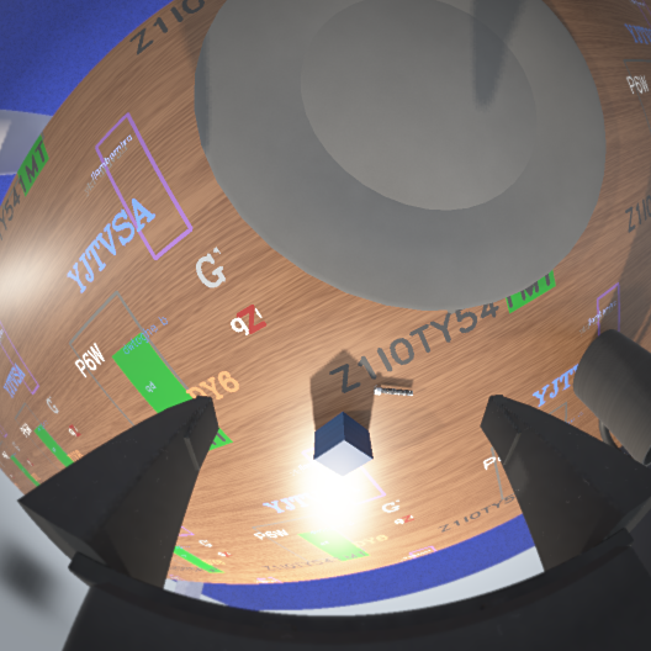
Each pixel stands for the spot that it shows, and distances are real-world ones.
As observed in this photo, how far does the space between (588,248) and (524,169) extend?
0.267 ft

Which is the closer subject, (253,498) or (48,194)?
(48,194)

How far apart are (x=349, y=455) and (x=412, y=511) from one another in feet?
0.489

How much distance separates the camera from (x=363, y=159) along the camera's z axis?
126 millimetres

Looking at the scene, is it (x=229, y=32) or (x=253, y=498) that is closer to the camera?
(x=229, y=32)

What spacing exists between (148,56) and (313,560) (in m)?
0.520

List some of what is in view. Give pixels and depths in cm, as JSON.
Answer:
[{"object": "plate", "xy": [403, 132], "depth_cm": 12.0}, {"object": "cube", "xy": [342, 445], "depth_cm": 16.8}, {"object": "bolt", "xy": [391, 391], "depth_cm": 17.9}, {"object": "mug", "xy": [629, 395], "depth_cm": 12.0}]

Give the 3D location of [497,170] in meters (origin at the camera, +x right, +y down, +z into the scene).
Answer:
(0.093, -0.084, 0.124)

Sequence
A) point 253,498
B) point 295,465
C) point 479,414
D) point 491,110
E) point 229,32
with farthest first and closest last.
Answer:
point 253,498 > point 295,465 > point 479,414 > point 491,110 > point 229,32

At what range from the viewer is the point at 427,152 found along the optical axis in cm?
12.3

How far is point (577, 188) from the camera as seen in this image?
11.3 centimetres

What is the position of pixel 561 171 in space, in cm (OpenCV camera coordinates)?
(13.6, -8.9, 11.4)

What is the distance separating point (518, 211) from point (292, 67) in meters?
0.141

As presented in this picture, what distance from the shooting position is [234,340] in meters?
0.171

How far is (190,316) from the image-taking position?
0.165m

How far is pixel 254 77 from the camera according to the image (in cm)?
10.2

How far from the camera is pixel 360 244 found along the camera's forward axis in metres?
0.135

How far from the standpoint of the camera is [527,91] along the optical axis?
0.102 m
